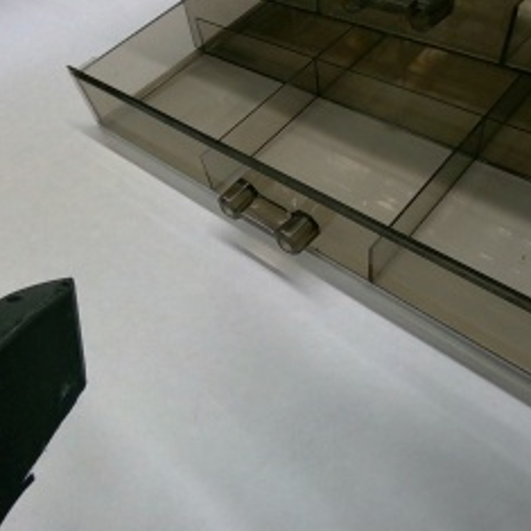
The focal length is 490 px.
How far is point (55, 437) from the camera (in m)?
0.14
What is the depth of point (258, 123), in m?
0.21
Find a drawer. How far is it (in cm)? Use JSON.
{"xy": [477, 181], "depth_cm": 17.1}
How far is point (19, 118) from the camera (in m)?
0.24
